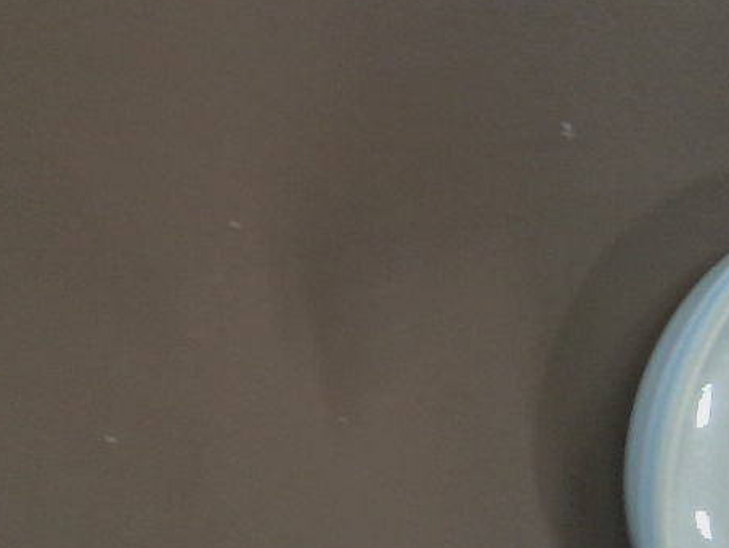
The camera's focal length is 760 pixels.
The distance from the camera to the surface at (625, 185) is 24.3 centimetres.
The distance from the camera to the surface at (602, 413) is 24.6 centimetres.
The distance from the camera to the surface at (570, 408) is 24.2 centimetres.
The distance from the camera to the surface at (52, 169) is 19.3 centimetres.
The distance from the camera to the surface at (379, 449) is 22.4 centimetres.
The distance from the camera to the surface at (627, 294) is 24.6 centimetres.
